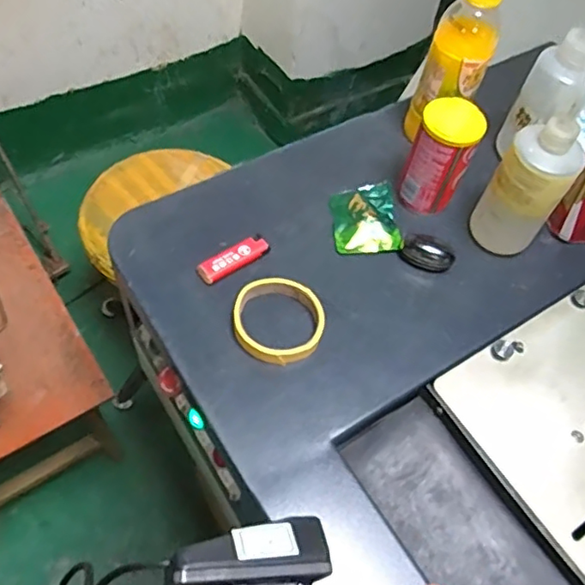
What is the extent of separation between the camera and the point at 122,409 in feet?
4.584

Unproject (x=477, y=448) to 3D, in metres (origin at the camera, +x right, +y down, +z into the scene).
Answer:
(0.171, 0.144, 0.549)

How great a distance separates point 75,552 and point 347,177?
995 millimetres

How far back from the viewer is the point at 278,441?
53.8 cm

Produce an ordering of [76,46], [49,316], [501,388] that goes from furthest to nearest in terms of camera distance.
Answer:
[76,46]
[49,316]
[501,388]

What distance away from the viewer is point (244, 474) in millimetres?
519

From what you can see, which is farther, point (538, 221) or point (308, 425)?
point (538, 221)

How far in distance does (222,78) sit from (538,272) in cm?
144.8

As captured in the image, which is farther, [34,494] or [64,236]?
[64,236]

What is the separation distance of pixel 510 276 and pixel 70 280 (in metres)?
1.248

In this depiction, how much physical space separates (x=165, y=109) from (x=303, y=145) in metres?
1.235

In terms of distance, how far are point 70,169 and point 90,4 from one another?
1.629ft

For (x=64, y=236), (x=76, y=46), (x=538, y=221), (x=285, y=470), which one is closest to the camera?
(x=285, y=470)

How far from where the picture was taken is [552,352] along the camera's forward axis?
0.599 m

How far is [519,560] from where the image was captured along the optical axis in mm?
518

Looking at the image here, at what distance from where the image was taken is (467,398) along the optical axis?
572 millimetres

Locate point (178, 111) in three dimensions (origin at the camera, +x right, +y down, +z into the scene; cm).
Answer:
(-35.9, -57.0, 187.2)

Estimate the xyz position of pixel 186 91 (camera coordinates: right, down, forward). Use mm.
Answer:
(-327, -621, 1831)

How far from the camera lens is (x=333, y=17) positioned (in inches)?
61.55

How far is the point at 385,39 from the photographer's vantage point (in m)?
1.678

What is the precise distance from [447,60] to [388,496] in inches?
18.54

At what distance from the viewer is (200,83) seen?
1.838 metres

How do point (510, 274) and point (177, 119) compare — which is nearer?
point (510, 274)
